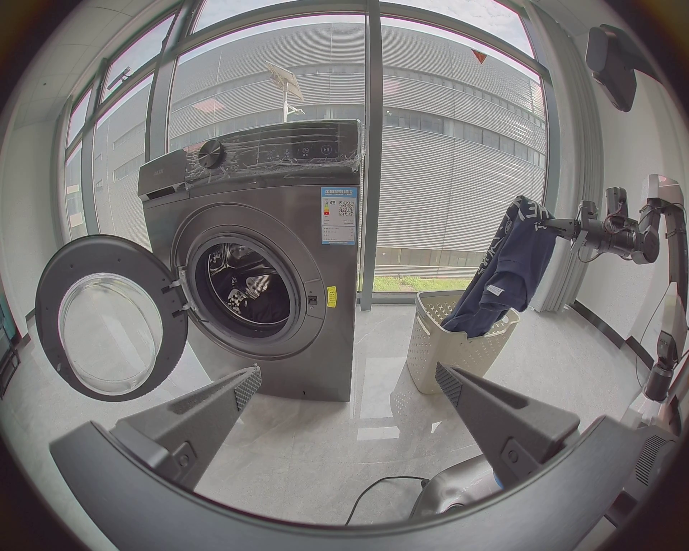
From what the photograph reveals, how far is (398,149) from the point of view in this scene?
0.904 meters

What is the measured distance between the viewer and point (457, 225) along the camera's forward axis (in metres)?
1.089

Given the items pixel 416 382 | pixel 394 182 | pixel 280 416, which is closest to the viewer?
pixel 280 416

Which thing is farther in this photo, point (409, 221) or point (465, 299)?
point (409, 221)

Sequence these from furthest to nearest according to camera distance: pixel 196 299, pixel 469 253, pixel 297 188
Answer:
pixel 469 253
pixel 196 299
pixel 297 188

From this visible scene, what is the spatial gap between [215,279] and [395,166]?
103.7 centimetres

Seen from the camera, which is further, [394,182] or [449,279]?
[449,279]

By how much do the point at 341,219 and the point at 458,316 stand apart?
42.1cm

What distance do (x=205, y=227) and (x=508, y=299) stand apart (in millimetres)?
693

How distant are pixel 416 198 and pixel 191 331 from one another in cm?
126.3

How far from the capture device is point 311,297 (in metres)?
0.427

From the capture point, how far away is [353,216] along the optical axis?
0.341 meters

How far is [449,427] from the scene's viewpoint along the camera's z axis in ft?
1.623

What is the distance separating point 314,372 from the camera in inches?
20.92

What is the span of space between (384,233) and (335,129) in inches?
34.89

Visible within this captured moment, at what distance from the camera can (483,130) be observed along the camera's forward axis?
0.817 meters

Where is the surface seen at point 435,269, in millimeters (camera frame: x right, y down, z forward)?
(635, -34, 1234)

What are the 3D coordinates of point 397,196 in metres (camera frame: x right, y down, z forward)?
(0.309, -0.460, 1.026)

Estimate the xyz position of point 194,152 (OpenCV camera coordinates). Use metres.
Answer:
(-0.325, -0.263, 0.287)

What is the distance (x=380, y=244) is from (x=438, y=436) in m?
1.020

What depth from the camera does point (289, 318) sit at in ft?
1.483

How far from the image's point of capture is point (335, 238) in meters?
0.360

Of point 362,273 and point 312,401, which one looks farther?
point 362,273
